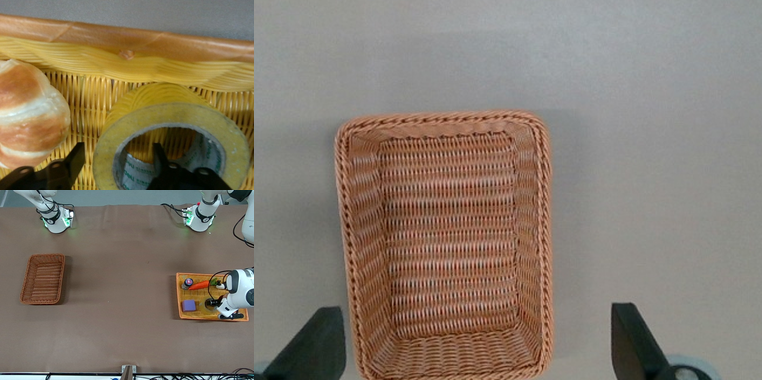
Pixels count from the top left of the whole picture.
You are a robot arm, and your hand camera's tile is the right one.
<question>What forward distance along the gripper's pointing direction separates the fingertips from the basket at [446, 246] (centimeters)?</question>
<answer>around 41.4 cm</answer>
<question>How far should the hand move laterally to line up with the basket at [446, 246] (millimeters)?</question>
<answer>left by 66 mm</answer>
